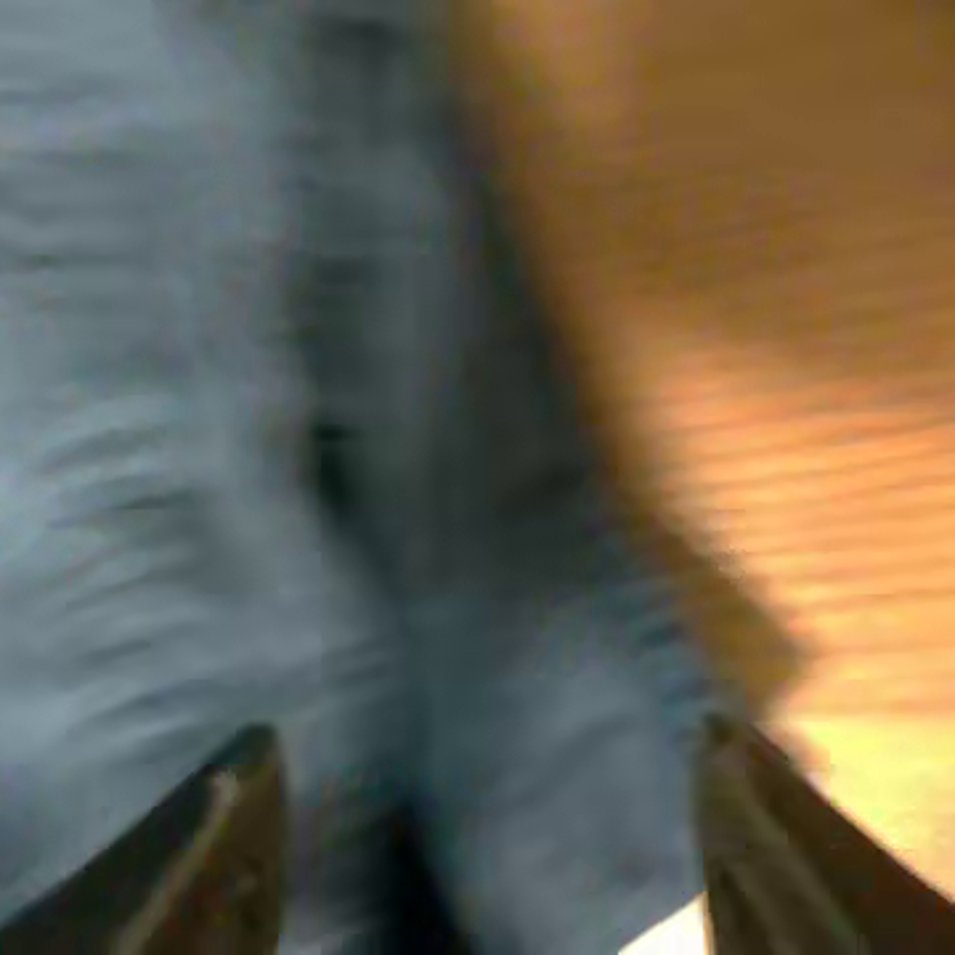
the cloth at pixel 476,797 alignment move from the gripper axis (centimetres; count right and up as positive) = (-0.2, -6.2)
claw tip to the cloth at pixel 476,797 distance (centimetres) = 8.7
